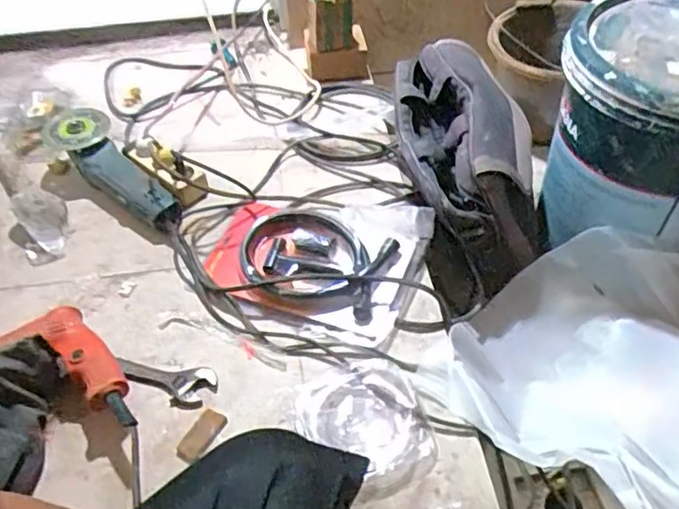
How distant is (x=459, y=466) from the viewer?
2.280 feet

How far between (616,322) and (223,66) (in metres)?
0.853

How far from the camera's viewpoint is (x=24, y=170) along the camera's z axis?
3.557 ft

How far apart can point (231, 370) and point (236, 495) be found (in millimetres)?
248

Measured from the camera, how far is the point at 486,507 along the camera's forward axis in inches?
26.15

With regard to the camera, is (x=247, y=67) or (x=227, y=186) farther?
(x=247, y=67)

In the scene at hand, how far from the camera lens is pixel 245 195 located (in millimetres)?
941

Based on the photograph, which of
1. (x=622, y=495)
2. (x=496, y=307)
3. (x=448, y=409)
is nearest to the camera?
(x=622, y=495)

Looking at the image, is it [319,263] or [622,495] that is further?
[319,263]

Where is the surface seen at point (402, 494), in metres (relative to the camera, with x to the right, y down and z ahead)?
(0.069, 0.263, 0.674)

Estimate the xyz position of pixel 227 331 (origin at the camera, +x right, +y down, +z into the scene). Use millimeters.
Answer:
(-150, 104, 829)

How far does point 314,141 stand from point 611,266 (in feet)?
1.708

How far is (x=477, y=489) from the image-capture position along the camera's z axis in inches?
26.61

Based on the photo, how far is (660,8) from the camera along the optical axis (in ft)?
2.855

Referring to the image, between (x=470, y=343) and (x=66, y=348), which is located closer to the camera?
(x=66, y=348)

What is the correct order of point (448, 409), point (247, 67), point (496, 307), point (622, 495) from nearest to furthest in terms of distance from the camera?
point (622, 495) < point (448, 409) < point (496, 307) < point (247, 67)

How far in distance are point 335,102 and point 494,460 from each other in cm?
66.8

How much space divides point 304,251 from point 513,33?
28.39 inches

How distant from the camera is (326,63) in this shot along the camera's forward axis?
1.182 metres

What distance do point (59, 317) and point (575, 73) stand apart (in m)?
0.742

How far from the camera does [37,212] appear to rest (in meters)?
0.956

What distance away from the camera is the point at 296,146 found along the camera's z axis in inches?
42.24

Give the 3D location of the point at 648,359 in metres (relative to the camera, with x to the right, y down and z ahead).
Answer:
(0.422, 0.144, 0.842)
